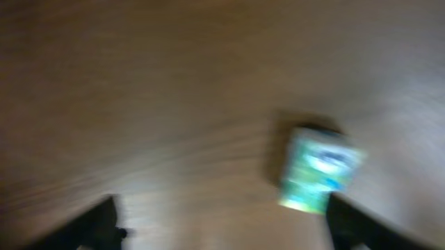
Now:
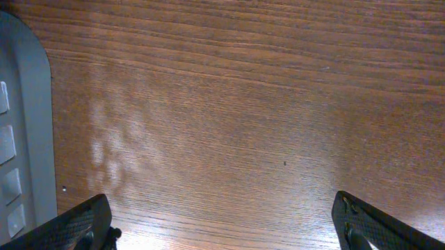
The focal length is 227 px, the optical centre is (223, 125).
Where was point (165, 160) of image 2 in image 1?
out of view
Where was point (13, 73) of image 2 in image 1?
out of view
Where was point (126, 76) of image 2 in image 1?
out of view
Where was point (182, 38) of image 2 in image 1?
out of view
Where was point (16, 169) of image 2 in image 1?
out of view
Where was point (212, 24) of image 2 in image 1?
out of view
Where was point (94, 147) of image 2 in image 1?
out of view
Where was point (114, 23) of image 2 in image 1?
out of view
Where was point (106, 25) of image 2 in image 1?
out of view
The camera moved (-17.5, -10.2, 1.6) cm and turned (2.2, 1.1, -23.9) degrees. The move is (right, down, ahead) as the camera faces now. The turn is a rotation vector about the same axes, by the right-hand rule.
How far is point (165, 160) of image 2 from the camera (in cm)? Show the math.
Match in image 1: out of view, so can't triangulate
Estimated depth ≈ 20.2 cm
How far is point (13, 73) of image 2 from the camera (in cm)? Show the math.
Match in image 1: out of view, so can't triangulate
Estimated depth ≈ 16.2 cm
